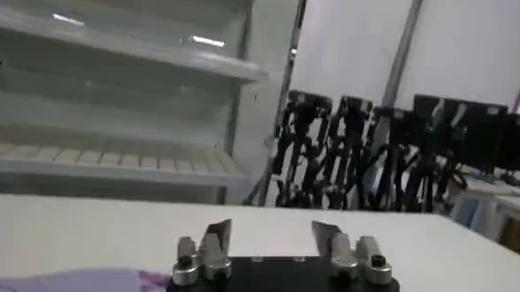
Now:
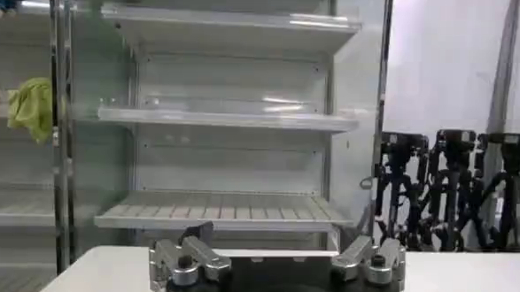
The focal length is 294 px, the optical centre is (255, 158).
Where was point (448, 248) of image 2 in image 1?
[334, 208]
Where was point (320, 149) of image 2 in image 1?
[227, 99]
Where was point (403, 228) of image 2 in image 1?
[298, 188]
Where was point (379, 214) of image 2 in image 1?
[279, 173]
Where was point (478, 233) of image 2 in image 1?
[360, 196]
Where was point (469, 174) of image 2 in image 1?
[361, 142]
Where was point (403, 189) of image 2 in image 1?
[303, 150]
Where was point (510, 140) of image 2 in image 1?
[397, 115]
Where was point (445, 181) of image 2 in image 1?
[341, 146]
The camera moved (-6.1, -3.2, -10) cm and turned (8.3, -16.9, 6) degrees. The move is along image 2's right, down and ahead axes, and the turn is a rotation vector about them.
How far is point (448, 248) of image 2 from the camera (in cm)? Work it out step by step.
In image 1: (334, 208)
Lens distortion: small
Corrected for the turn = (334, 208) rotated by (-8.3, 16.9, -6) degrees = (452, 249)
Parallax in x = 452 - 448 = 4 px, too small to triangulate
Depth by eye ≈ 117.6 cm
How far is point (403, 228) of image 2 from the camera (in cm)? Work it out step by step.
In image 1: (298, 188)
Lens distortion: small
Corrected for the turn = (298, 188) rotated by (-8.3, 16.9, -6) degrees = (402, 227)
Parallax in x = 402 - 403 = -1 px, too small to triangulate
Depth by eye ≈ 115.5 cm
